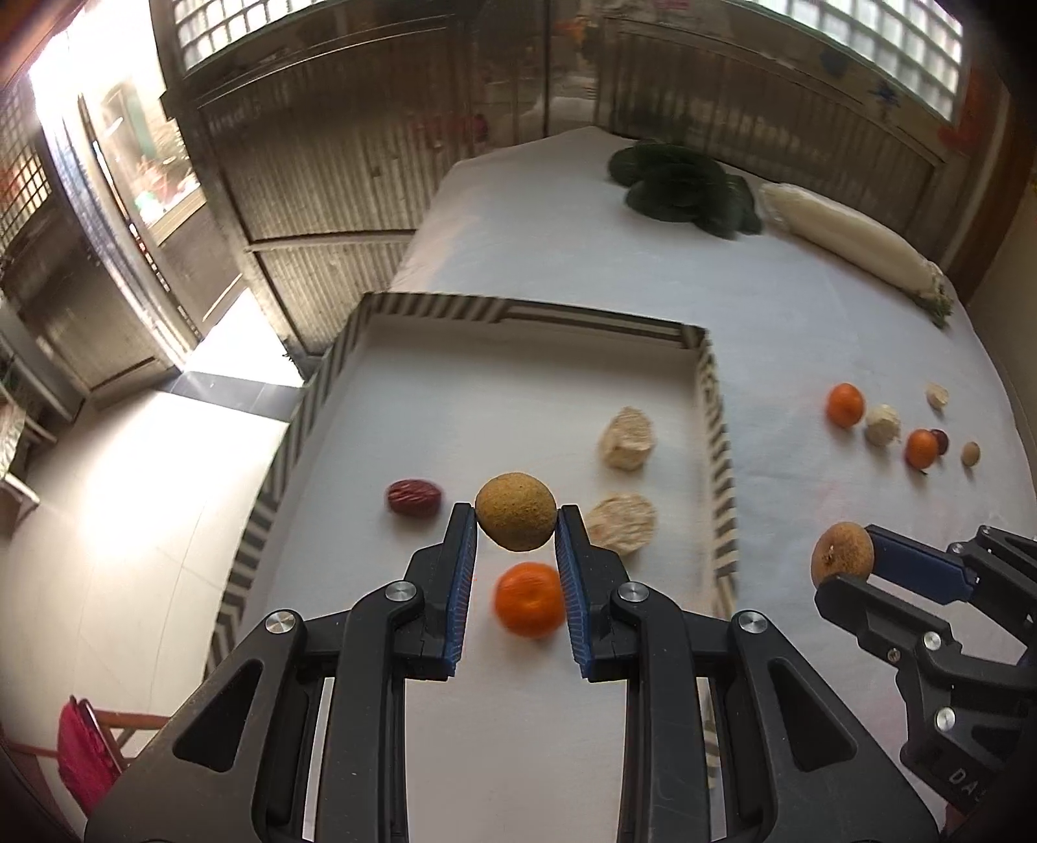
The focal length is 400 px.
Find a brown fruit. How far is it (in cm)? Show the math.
Position in the image: (516, 510)
Edge pixels: (484, 485), (550, 537)
Size in pixels = sqrt((550 - 484)^2 + (537 - 485)^2) = 84 px
Real size ≈ 2.5 cm
Depth = focal length * real size / size in pixels = 400 * 2.5 / 84 = 11.9 cm
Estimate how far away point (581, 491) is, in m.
0.206
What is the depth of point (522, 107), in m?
0.473
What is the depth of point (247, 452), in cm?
113.3
